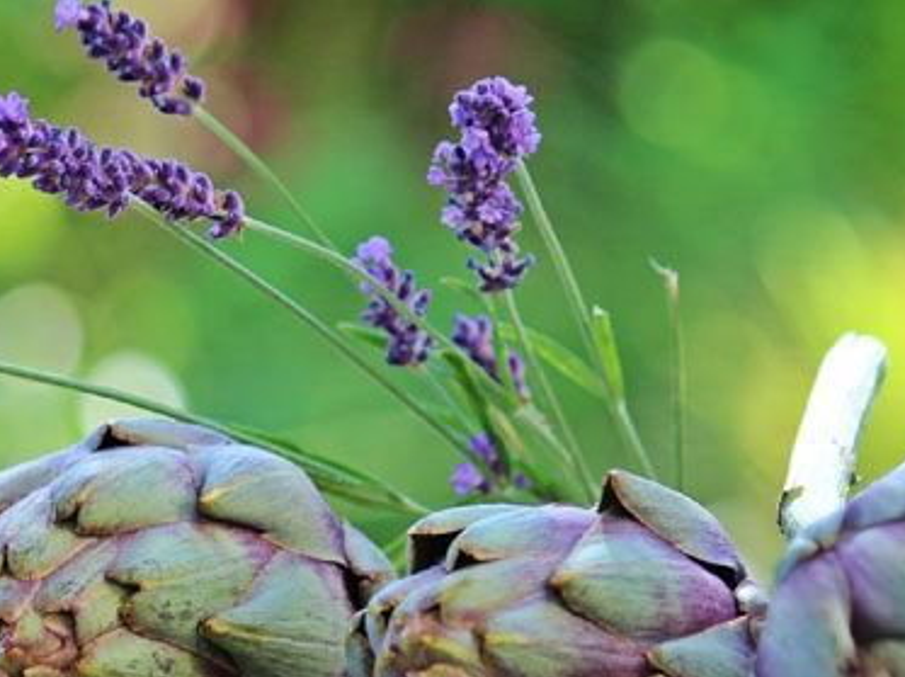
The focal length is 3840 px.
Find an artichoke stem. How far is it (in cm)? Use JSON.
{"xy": [830, 433], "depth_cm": 74.9}
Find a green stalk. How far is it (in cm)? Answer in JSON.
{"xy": [173, 413], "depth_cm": 78.4}
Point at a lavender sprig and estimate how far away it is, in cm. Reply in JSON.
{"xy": [81, 163], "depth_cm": 73.6}
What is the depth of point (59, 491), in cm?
73.4
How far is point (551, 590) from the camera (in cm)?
68.2
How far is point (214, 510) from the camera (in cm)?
73.0
